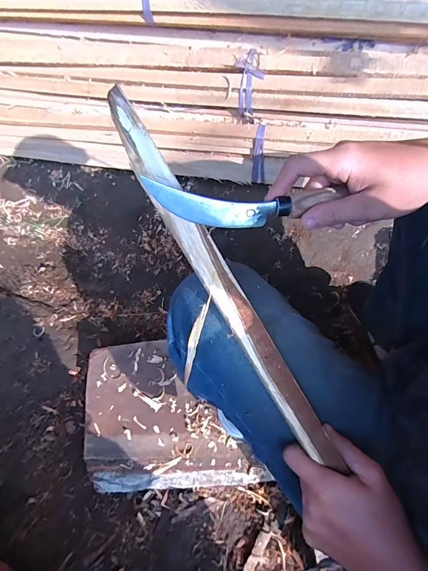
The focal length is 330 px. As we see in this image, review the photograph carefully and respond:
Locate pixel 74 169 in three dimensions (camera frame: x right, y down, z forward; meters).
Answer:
(-0.443, -0.370, 1.038)

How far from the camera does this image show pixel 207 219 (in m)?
0.282

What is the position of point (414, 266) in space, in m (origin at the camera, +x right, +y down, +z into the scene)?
(0.290, -0.028, 0.481)

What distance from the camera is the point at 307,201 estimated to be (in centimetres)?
27.7

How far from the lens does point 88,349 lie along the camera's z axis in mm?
922

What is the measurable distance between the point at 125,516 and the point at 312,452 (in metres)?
0.650

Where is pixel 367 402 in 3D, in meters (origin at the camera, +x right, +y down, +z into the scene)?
(0.166, 0.125, 0.365)

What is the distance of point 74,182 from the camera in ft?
3.450

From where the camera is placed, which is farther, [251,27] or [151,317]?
[151,317]

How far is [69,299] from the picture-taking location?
1.039m

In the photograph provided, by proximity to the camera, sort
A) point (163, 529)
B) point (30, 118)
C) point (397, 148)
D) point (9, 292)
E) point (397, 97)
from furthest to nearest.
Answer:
point (9, 292) → point (30, 118) → point (163, 529) → point (397, 97) → point (397, 148)

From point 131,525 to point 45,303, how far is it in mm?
640

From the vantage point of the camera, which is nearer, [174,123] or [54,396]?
[174,123]

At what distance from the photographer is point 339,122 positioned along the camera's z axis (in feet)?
2.372

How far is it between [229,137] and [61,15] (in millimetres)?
491

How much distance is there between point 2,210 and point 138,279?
53.7 cm

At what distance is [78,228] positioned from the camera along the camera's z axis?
1.089 meters

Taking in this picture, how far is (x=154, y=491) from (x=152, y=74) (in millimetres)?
960

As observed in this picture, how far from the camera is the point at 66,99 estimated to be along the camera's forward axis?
850 mm

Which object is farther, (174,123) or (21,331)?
(21,331)

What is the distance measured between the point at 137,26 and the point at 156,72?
11.6cm

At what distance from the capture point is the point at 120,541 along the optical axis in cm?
75.8

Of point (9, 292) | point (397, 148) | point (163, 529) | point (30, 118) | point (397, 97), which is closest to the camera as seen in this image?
point (397, 148)
